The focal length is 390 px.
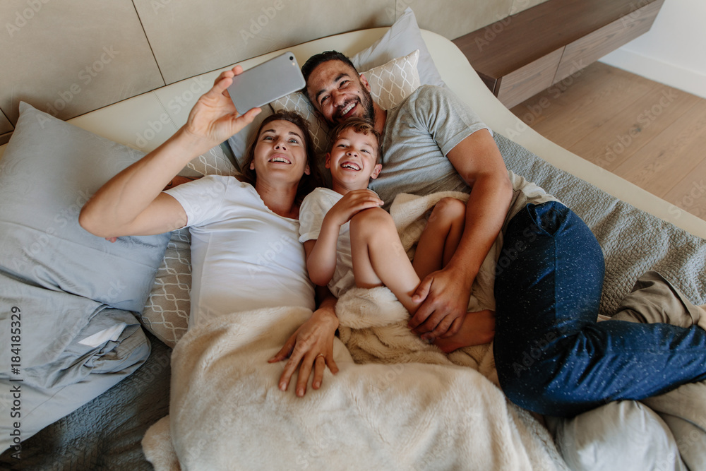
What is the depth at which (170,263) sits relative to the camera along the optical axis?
119 centimetres

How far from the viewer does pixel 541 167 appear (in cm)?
146

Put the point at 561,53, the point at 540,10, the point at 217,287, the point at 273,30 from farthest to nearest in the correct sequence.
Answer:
the point at 540,10, the point at 561,53, the point at 273,30, the point at 217,287

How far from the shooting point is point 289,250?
3.88 ft

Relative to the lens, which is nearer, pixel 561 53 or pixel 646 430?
pixel 646 430

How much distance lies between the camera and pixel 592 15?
2490mm

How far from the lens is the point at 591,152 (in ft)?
7.98

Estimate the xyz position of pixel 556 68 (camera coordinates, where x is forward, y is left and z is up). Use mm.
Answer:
(2262, -1186, 974)

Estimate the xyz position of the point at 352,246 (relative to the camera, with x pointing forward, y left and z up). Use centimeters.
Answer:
(101, 0, -3)

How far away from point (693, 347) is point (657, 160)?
6.94 ft

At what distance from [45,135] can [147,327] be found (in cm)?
60

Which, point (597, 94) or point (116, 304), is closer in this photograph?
point (116, 304)

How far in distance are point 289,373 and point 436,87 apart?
3.52 ft

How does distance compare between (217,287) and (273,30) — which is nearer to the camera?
(217,287)

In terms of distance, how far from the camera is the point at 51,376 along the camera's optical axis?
3.06ft

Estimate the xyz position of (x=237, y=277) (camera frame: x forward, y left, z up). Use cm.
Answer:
(107, 32, -12)

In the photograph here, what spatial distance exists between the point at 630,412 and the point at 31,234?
1.35 metres

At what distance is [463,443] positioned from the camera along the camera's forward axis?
0.73 meters

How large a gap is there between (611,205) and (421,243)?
26.5 inches

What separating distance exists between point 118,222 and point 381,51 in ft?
4.50

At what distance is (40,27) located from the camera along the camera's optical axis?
119cm

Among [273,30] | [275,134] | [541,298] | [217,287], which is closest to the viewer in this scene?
[541,298]

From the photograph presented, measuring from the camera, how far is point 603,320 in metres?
0.90
